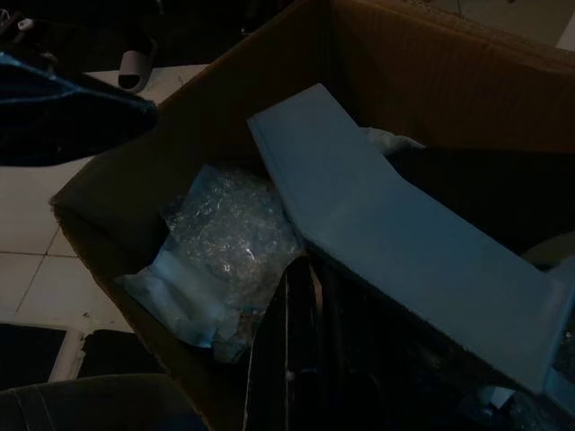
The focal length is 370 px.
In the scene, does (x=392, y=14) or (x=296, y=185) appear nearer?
(x=296, y=185)

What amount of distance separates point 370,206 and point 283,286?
0.030 meters

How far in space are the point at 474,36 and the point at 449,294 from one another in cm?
25.9

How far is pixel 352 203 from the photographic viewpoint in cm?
9.3

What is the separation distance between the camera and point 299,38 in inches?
12.29

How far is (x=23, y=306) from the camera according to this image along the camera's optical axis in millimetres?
931

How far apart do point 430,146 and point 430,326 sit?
31.8cm

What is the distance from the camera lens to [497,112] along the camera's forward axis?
0.938ft

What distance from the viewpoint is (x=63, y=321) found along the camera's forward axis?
0.854 m

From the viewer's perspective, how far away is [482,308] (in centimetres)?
7.5

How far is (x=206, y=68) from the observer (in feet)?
0.930

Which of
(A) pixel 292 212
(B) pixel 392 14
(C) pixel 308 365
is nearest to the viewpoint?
(C) pixel 308 365

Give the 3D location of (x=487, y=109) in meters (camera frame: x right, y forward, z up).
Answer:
(0.158, 0.291, 0.081)

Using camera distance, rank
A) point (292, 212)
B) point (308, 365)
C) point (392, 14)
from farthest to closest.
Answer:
point (392, 14), point (292, 212), point (308, 365)

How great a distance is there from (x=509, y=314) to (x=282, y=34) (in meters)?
0.287

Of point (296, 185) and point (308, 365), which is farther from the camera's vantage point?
point (296, 185)

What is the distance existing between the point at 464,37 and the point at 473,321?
26.4 cm

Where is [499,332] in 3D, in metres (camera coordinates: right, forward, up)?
(0.042, 0.072, -0.024)

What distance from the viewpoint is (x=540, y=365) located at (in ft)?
0.223

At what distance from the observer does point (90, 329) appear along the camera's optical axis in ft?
2.681

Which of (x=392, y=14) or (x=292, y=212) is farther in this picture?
(x=392, y=14)

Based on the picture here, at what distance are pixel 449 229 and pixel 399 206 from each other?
0.043 ft

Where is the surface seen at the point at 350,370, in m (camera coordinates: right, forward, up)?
(0.011, 0.063, -0.028)
